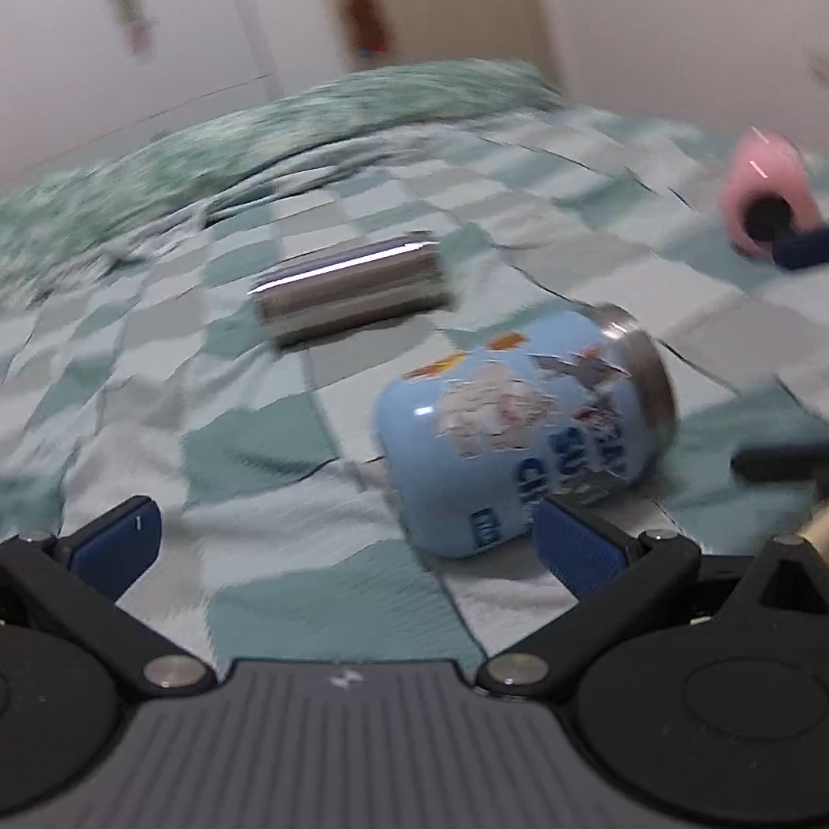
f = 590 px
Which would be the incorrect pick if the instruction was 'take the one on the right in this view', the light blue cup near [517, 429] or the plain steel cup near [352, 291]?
the plain steel cup
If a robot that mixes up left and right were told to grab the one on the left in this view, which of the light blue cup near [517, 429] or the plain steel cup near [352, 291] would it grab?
the light blue cup
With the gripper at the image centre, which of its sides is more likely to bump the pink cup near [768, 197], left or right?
right
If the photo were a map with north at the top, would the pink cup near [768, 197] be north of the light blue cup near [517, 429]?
yes
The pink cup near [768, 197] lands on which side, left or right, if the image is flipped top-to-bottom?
right
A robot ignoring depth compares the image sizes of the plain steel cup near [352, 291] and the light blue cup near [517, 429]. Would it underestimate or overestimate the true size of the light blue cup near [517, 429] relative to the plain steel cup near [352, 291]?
overestimate
